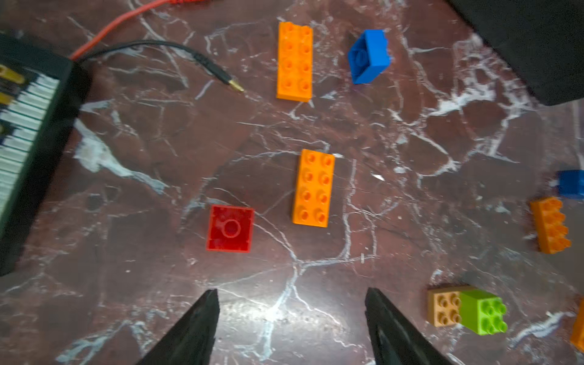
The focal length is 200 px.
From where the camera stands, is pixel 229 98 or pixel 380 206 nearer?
pixel 229 98

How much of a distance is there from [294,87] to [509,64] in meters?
0.302

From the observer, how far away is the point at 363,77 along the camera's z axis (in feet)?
0.666

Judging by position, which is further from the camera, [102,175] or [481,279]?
[481,279]

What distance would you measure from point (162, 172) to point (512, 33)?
0.403 meters

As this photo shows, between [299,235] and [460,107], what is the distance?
0.799 feet

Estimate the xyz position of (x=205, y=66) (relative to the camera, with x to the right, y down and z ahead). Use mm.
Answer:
(-72, -92, 173)

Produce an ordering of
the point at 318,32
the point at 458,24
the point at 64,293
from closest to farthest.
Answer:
the point at 64,293
the point at 318,32
the point at 458,24

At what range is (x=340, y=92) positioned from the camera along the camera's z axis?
209 millimetres

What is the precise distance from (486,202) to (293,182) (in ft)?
0.806

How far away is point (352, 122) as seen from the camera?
0.211 meters

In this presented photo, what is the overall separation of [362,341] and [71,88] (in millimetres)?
313

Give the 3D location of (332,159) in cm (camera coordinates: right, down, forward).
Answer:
(3.9, -1.9, 19.2)

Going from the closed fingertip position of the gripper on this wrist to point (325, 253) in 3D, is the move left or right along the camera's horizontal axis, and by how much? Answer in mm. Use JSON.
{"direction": "right", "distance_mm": 33}

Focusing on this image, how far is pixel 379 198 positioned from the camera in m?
0.214

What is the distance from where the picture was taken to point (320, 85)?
20.4 centimetres

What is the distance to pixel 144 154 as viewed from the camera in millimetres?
164

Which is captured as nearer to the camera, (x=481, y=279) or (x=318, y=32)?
(x=318, y=32)

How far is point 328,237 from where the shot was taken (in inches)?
7.79

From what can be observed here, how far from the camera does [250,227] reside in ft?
0.515

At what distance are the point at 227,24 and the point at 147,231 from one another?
0.180m

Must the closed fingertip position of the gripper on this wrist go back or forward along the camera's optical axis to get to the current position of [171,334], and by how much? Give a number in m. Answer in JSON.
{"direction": "back", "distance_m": 0.028}

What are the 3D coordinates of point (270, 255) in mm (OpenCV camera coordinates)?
(-19, 62, 184)

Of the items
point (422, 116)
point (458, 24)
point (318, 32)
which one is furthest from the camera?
point (458, 24)

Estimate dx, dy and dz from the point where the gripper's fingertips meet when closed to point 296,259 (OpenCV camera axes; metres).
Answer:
(0.005, 0.017, 0.094)

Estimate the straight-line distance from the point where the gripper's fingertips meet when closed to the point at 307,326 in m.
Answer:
0.120

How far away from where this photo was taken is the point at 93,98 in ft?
0.515
